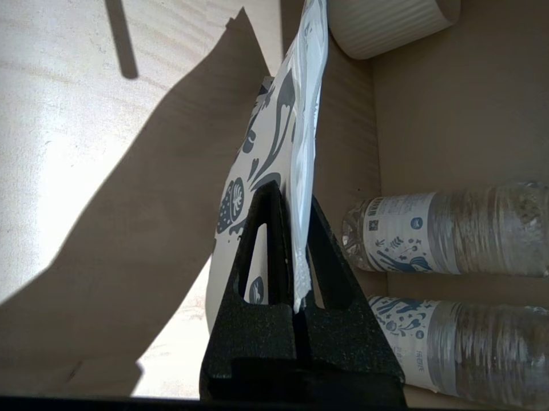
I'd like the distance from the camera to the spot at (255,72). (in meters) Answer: 0.285
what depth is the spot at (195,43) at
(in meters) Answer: 0.245
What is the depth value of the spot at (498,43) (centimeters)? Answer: 34.1
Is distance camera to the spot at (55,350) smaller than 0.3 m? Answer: Yes
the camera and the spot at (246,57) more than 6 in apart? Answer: Yes
